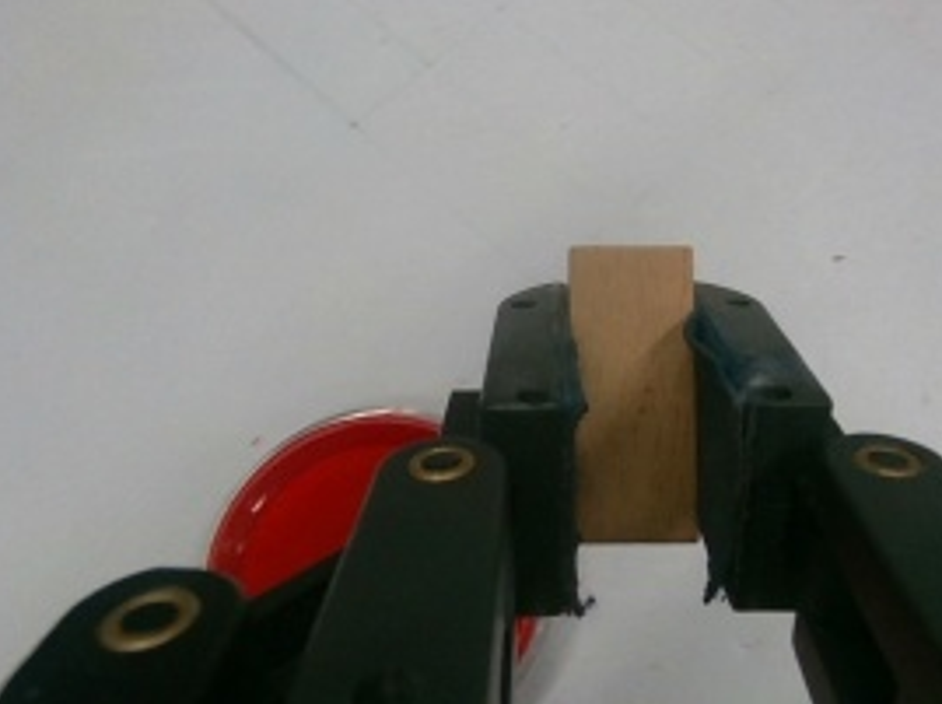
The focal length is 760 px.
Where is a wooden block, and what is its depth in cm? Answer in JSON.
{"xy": [628, 281], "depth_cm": 10.1}
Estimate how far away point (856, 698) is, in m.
0.073
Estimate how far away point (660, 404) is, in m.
0.101
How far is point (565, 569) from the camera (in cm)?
8.6
